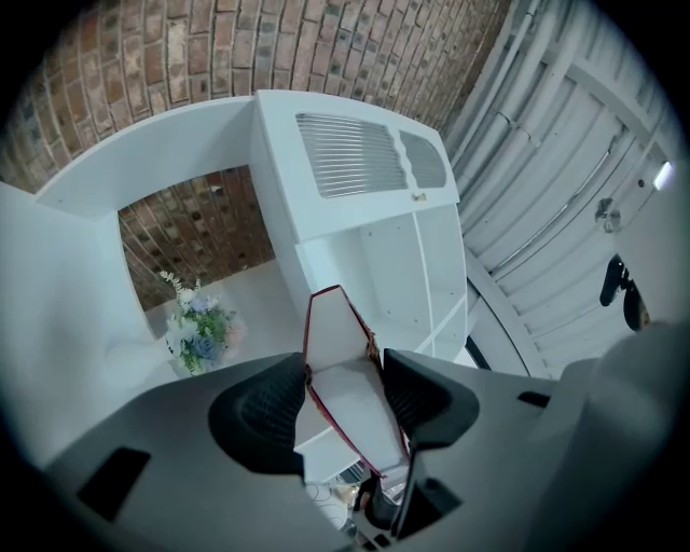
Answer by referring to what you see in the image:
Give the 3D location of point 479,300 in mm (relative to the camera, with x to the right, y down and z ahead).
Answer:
(1409, 290, 1395)

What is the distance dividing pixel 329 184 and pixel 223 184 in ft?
1.71

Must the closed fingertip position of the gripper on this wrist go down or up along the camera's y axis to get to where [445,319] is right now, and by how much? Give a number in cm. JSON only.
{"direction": "down", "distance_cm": 13.3}

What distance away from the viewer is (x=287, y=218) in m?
0.24

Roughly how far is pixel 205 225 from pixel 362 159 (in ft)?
2.40

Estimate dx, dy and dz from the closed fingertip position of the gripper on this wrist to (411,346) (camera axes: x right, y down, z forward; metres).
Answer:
(0.212, 0.188, 0.370)

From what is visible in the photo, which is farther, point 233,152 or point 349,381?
point 233,152

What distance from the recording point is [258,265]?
2.899ft

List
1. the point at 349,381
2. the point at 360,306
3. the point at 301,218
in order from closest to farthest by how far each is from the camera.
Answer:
the point at 349,381, the point at 301,218, the point at 360,306

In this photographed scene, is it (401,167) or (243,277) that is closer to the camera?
(401,167)

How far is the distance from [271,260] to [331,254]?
0.52 meters

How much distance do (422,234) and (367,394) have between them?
0.78 metres

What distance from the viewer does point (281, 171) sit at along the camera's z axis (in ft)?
0.73

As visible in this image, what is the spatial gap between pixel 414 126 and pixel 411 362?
61.8 cm

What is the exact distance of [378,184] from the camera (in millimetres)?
334

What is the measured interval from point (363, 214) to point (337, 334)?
25.4cm

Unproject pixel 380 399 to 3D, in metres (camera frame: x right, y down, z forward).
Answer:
(0.022, 0.077, 0.083)

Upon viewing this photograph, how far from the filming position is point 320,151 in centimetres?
26.8

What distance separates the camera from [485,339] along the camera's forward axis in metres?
1.36

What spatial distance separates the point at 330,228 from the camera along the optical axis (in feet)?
0.88

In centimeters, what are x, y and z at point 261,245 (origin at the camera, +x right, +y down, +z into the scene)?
(-45.3, -15.0, 84.0)

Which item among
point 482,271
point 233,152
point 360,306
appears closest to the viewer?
point 233,152

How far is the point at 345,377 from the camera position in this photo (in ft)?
0.29

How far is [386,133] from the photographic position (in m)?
0.34

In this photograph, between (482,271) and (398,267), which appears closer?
(398,267)

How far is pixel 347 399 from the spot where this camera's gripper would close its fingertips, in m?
0.04

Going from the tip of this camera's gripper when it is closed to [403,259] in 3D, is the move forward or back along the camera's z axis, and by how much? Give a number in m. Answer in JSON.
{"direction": "forward", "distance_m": 0.378}
